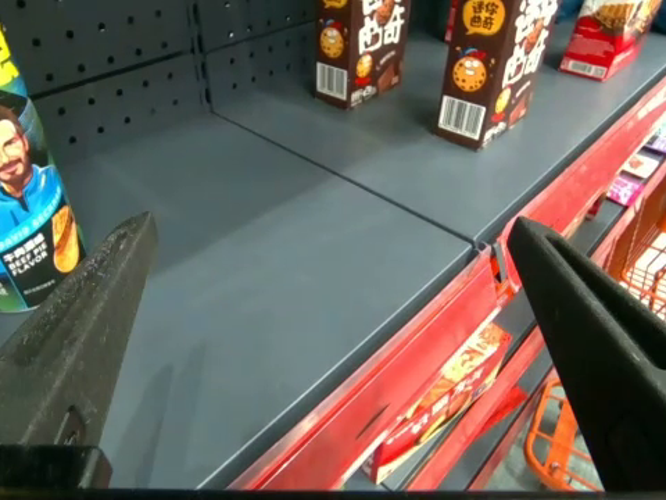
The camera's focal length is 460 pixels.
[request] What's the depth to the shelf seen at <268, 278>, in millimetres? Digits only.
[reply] 249
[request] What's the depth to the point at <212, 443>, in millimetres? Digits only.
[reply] 175
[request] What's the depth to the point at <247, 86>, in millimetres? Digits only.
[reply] 457
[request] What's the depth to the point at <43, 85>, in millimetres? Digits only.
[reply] 324
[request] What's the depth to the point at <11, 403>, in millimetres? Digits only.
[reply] 64
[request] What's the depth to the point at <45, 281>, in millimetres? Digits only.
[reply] 236
